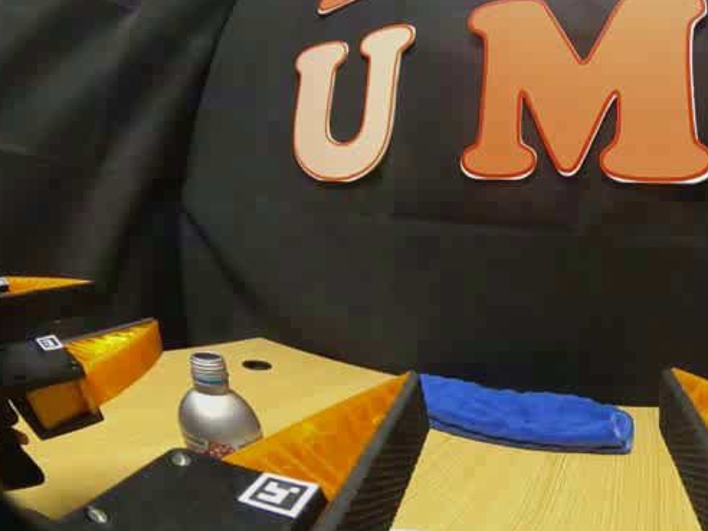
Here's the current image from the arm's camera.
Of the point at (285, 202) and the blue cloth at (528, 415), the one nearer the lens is the blue cloth at (528, 415).
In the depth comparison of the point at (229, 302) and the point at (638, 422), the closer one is the point at (638, 422).
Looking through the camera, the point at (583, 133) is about 51.3 centimeters away.
